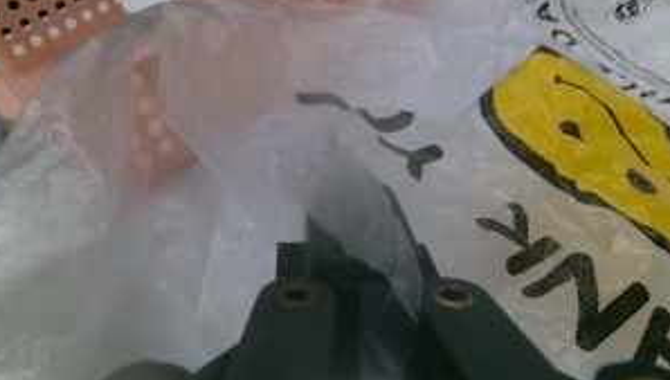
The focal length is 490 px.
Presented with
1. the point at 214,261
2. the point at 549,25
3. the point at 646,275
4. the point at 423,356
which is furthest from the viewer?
the point at 549,25

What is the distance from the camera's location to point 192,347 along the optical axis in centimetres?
21.5

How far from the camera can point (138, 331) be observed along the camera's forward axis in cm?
22.2

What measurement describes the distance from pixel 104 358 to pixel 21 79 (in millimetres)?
257

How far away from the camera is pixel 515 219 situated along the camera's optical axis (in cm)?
22.3

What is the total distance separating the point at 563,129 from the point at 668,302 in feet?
0.286

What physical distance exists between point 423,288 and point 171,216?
0.210 meters

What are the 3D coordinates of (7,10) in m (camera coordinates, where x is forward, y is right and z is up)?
(0.343, -0.243, 0.134)

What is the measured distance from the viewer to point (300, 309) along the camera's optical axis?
69 mm

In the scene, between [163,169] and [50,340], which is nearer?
[50,340]

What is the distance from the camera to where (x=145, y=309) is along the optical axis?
9.03 inches

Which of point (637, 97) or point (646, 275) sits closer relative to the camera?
point (646, 275)

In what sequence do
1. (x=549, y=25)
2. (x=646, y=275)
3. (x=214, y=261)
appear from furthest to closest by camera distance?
1. (x=549, y=25)
2. (x=214, y=261)
3. (x=646, y=275)

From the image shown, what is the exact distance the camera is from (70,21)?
379mm

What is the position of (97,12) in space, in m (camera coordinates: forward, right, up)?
(0.390, -0.197, 0.148)

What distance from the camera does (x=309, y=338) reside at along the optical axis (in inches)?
2.47

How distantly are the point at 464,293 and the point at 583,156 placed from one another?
188 millimetres

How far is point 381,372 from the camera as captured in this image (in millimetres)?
75

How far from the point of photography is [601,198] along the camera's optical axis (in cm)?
22.1

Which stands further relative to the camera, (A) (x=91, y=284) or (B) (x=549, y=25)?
(B) (x=549, y=25)

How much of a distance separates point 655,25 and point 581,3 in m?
0.040

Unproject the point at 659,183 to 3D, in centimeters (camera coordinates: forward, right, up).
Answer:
(22.5, 14.3, 0.3)
